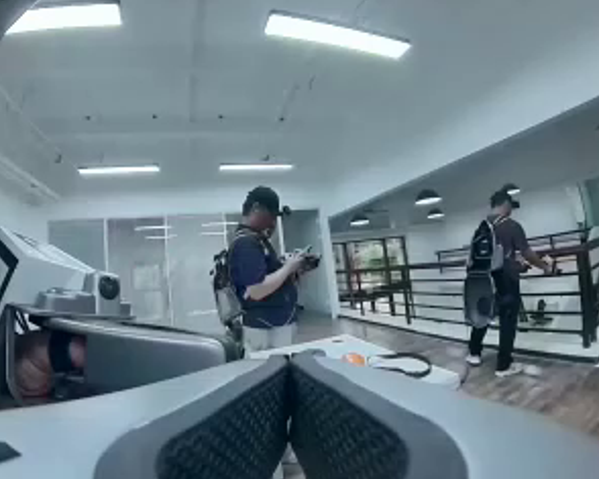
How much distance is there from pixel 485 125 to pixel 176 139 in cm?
462.8

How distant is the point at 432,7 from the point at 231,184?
417.7 centimetres

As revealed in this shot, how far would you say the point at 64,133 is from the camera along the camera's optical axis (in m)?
3.95

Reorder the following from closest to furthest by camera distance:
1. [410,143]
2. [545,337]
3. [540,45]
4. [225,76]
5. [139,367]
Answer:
1. [139,367]
2. [540,45]
3. [545,337]
4. [225,76]
5. [410,143]

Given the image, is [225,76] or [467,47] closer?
[467,47]

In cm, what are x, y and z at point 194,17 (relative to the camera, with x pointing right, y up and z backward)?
(-102.4, 215.3, -243.9)

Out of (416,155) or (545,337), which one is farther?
(416,155)

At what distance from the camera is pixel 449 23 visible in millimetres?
2688

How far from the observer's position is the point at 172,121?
4.39 metres

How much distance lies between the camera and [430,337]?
13.239 feet

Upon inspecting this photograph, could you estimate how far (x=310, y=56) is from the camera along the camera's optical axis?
3260 millimetres

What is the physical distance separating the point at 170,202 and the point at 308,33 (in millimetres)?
4136

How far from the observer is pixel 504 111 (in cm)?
259.0

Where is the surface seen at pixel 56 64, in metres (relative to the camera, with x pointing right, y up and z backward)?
(-2.808, 1.951, -2.590)

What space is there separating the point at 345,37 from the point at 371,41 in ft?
0.73

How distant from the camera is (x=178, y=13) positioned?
2344mm

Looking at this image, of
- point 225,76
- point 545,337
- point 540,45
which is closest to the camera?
point 540,45

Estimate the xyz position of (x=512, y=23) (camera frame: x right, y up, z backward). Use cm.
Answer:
(210.6, 203.1, -220.9)

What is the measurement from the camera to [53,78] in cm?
279.9

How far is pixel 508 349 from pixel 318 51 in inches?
143.25

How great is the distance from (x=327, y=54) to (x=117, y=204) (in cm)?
425.4

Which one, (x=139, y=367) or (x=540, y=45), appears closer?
(x=139, y=367)

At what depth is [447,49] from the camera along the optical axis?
3002 mm
